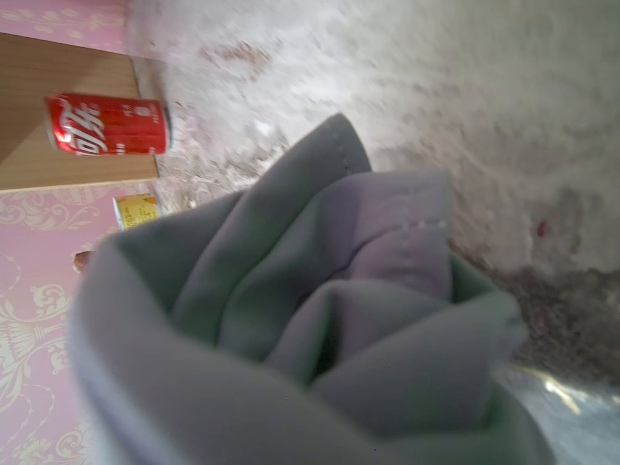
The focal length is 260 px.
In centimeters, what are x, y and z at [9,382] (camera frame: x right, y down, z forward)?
(-59.0, 27.5, 53.2)

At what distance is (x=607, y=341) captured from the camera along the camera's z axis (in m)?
0.074

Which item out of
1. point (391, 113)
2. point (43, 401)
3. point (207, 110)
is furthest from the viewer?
point (43, 401)

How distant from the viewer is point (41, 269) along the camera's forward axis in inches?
22.23

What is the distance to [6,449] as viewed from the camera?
52.8cm

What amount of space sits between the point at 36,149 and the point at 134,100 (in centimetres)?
16.9

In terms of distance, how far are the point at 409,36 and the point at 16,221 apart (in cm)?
77.7

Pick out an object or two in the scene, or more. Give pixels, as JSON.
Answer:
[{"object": "skirt", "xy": [307, 301]}]

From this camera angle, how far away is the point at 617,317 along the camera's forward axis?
71 millimetres

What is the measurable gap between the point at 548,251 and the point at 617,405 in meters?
0.045

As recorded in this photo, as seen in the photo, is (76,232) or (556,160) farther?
(76,232)

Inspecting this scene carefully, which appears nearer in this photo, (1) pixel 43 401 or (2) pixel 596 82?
(2) pixel 596 82

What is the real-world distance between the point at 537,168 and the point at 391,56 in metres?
0.067

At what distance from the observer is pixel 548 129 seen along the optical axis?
74mm

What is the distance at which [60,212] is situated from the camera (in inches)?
23.11

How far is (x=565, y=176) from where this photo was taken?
7.4 centimetres

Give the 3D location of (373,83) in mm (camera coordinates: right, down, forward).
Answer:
(28, -61, 114)

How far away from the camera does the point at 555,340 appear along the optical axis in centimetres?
8.3
